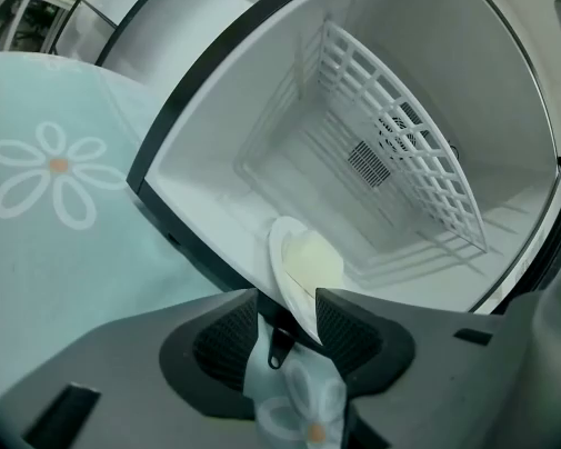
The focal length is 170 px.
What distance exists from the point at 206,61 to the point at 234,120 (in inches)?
2.38

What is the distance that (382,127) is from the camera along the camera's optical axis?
0.527 ft

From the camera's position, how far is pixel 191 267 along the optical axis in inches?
5.64

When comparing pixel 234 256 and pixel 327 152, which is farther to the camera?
pixel 327 152

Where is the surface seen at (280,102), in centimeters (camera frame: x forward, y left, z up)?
(16.9, 0.2, 14.4)

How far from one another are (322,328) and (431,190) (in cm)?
21.8

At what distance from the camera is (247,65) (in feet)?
0.267

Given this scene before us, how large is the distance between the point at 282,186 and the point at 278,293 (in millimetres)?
188

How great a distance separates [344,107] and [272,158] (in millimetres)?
140

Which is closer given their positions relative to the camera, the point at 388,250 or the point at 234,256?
the point at 234,256

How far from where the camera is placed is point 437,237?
21.6 cm

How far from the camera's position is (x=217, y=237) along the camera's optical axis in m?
0.123

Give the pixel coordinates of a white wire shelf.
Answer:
(412, 153)

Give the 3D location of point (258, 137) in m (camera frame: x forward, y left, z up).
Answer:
(0.210, 0.032, 0.119)

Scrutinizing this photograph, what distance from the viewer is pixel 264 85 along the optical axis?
11.6cm

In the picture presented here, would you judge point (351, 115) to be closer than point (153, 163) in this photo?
No

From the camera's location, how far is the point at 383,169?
0.249m

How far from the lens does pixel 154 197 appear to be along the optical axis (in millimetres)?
111
